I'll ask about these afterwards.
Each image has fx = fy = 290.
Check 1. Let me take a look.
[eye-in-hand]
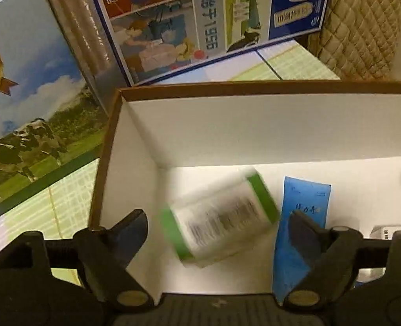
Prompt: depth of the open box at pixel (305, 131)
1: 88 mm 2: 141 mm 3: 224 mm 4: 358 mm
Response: 3: 224 mm

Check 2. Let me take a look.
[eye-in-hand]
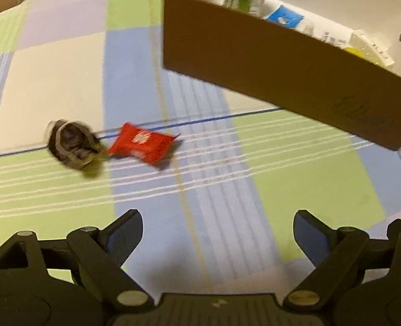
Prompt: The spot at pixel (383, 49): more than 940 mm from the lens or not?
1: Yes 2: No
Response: 2: No

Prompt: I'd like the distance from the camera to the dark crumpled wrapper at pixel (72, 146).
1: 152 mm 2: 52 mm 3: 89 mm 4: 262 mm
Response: 4: 262 mm

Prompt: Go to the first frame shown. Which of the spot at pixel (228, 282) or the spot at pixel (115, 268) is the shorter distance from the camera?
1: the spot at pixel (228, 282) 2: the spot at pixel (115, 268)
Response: 2: the spot at pixel (115, 268)

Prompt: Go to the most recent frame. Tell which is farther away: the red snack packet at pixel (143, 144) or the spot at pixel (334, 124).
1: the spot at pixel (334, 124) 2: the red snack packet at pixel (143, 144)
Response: 1: the spot at pixel (334, 124)

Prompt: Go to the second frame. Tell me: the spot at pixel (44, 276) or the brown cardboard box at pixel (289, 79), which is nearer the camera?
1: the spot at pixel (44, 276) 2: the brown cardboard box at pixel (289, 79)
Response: 1: the spot at pixel (44, 276)

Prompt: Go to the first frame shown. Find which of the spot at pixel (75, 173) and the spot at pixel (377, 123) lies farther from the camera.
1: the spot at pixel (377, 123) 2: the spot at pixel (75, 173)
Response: 2: the spot at pixel (75, 173)

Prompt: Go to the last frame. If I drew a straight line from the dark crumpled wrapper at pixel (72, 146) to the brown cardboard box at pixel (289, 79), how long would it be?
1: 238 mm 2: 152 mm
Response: 1: 238 mm

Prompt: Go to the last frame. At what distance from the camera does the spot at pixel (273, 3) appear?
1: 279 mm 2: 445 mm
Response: 2: 445 mm

